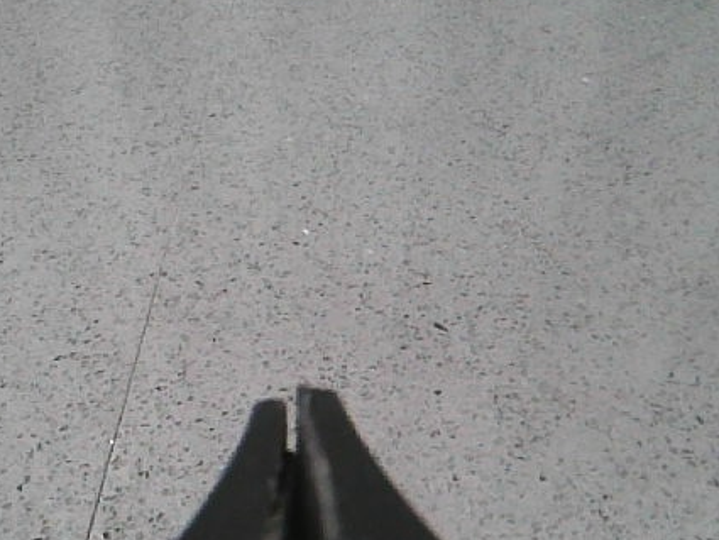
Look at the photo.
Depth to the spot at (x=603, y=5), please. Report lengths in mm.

It's 559 mm away.

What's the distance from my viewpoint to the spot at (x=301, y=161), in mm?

It's about 428 mm away.

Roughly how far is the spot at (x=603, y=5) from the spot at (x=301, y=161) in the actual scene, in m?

Around 0.258 m.

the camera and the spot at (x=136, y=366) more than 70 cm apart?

No.

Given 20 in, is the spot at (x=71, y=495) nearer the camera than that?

Yes.

